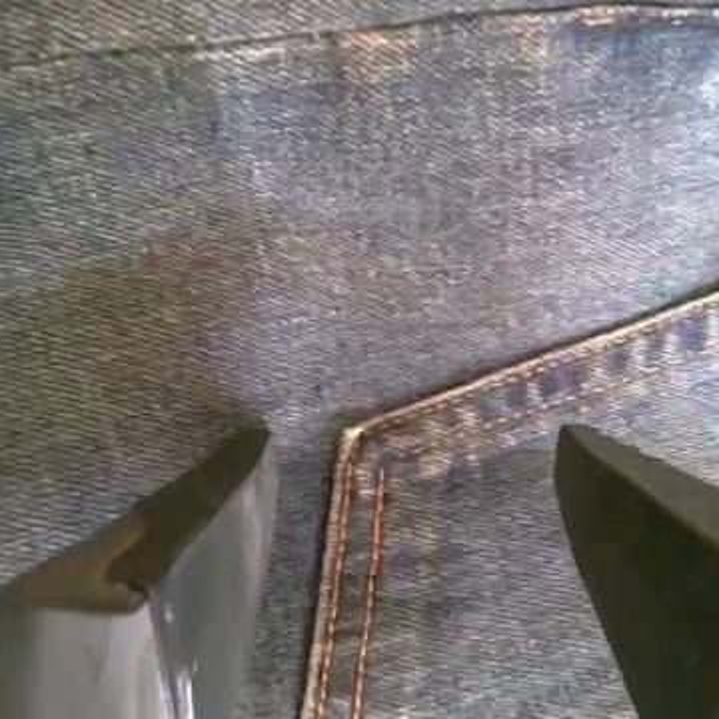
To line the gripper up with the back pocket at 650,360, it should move 46 millimeters right and 13 millimeters up.
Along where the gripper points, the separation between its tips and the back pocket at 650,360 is 20 millimeters.
